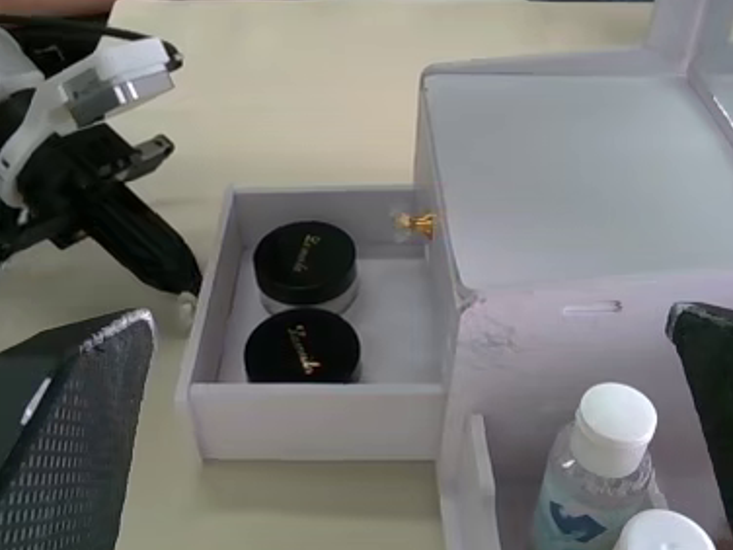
What is the depth value of point column 145, row 96? Use metres. Digits only. Answer: 0.347
Depth of point column 75, row 355 from the viewer? Use metres. Digits only. Answer: 0.074
camera distance: point column 135, row 318 less than point column 720, row 252? True or false? Answer: True.
How far does the camera sit from point column 513, row 174? Use metres. Digits only. Answer: 0.310
What is the distance between the camera and point column 513, row 188? Use metres. Digits only. Answer: 0.303
What's the distance to point column 164, row 494 from the camera position? Use metres. Digits only. Answer: 0.336
